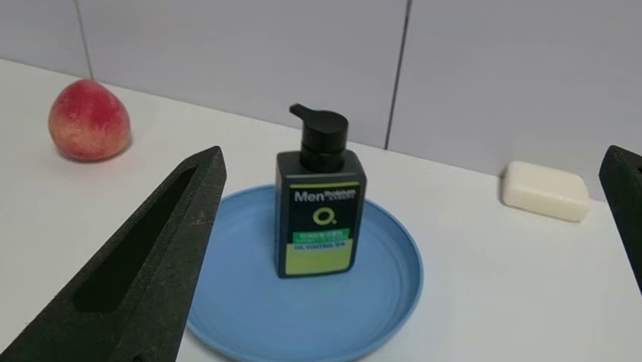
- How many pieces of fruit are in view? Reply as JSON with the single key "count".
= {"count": 1}
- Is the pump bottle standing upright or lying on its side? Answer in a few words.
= Standing upright
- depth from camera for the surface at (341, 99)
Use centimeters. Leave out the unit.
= 58
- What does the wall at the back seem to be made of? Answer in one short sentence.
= It seems to be made of large, pale tiles.
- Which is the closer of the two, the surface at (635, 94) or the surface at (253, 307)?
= surface at (253, 307)
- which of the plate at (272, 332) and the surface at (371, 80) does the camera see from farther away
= surface at (371, 80)
